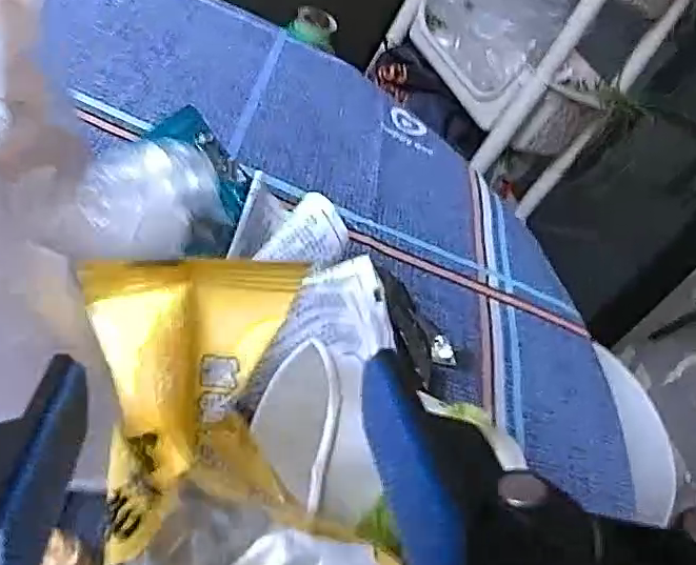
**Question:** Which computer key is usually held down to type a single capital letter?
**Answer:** The Shift key

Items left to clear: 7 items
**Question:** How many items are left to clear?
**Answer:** 7 items

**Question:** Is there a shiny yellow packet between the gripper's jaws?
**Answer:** Yes, a shiny yellow packet is in view between the jaws.

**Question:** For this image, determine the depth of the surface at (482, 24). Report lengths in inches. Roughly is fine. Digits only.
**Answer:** 37

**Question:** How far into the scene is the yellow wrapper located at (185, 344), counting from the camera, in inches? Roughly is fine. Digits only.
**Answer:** 5

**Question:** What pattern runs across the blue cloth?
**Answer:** Crossing coloured stripes

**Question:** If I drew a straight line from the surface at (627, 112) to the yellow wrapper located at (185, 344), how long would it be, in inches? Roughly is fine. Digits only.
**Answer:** 38

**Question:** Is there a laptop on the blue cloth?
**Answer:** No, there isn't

